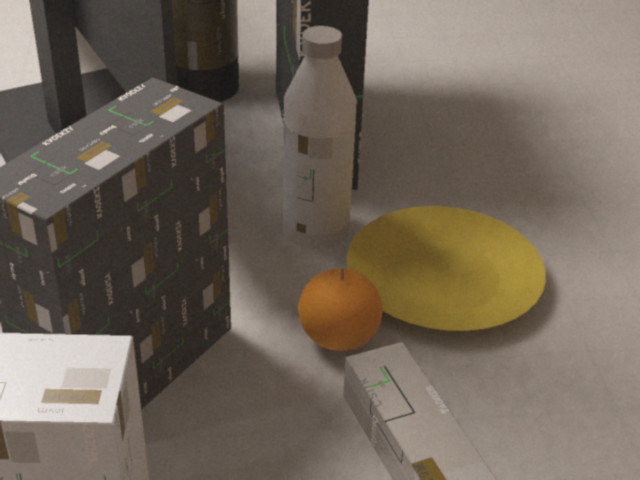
the bottle located at column 318, row 145 z-depth: 0.812m.
the plate located at column 448, row 267 depth estimate: 0.854m.
sensor-to-point at column 505, row 94 distance: 1.100m.
less depth (the point at column 522, row 440 vs the point at column 12, row 119): The point at column 522, row 440.
camera range to the box located at column 123, row 231: 0.628m.
closest between the point at column 359, row 268 and the point at column 194, row 457: The point at column 194, row 457.
the point at column 458, row 57 depth from viewpoint: 1.166m.
the point at column 411, row 246 observed depth: 0.876m.
